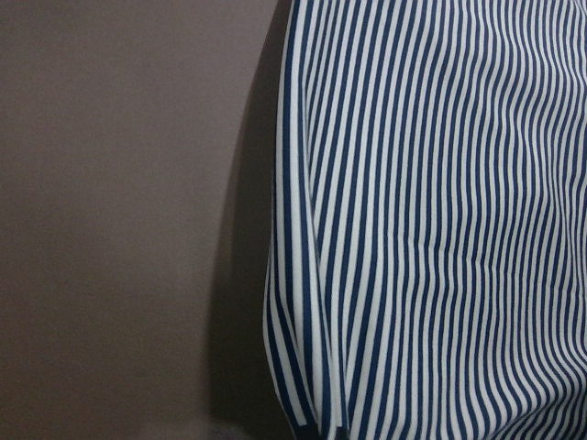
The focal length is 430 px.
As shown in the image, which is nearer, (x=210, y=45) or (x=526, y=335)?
(x=210, y=45)

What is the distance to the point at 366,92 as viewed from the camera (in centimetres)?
20.9

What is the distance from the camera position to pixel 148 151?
169 mm

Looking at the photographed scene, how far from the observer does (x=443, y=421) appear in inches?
7.80

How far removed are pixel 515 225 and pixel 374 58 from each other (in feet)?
0.39

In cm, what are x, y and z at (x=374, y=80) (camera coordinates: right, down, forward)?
(4.0, -7.1, 21.2)

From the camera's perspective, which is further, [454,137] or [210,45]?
[454,137]

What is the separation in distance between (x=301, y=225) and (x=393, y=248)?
0.198 feet

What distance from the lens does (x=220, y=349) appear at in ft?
0.56

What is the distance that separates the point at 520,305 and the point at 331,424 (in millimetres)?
147

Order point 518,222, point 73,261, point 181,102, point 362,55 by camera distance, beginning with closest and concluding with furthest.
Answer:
point 73,261 → point 181,102 → point 362,55 → point 518,222

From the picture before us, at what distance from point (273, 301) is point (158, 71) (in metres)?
0.10

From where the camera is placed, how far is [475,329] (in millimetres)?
214

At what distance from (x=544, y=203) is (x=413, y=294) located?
106 mm

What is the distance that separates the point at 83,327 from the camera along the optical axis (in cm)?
15.2

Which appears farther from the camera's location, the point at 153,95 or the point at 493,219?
the point at 493,219

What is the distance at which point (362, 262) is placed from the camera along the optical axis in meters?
0.19

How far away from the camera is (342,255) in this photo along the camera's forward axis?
19.0 centimetres

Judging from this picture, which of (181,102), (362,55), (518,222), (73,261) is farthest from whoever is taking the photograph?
(518,222)

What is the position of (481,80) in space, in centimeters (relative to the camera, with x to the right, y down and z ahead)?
(10.7, -8.1, 24.3)

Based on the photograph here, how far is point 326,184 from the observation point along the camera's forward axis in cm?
19.4

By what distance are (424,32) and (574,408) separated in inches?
8.57

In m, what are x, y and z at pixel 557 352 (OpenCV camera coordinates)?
(0.143, 0.071, 0.231)
